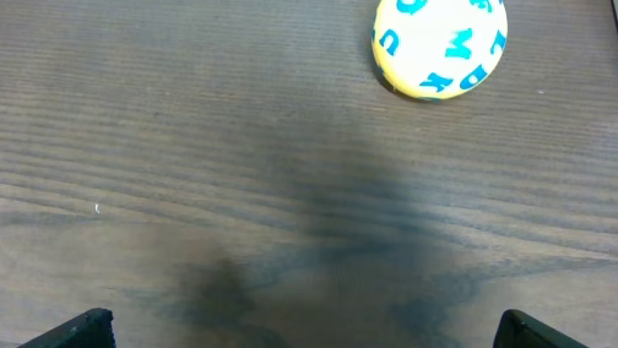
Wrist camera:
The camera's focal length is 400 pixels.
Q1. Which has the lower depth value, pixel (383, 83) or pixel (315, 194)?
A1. Pixel (315, 194) is the nearer one.

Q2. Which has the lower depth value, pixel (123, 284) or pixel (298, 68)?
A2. Pixel (123, 284) is the nearer one.

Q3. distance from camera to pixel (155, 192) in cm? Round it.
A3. Depth: 20cm.

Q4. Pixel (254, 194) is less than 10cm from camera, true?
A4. nope

